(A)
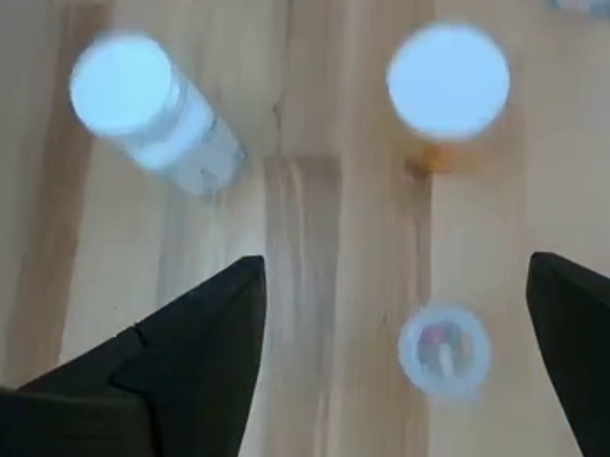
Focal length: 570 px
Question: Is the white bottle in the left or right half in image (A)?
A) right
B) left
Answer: B) left

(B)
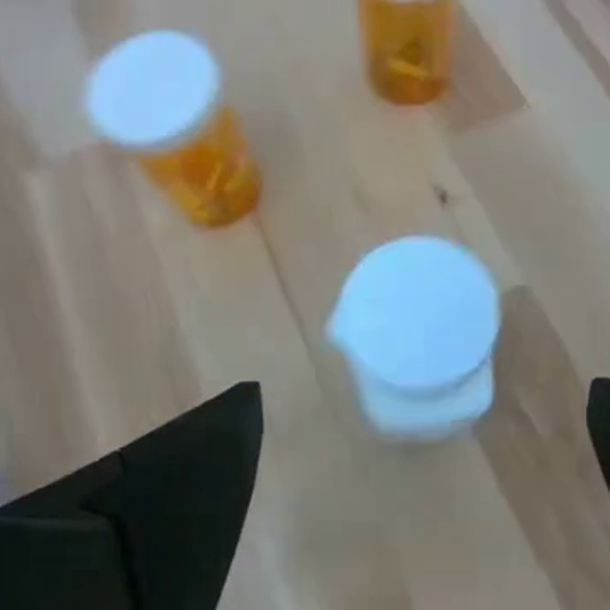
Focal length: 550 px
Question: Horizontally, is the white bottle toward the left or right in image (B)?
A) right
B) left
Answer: A) right

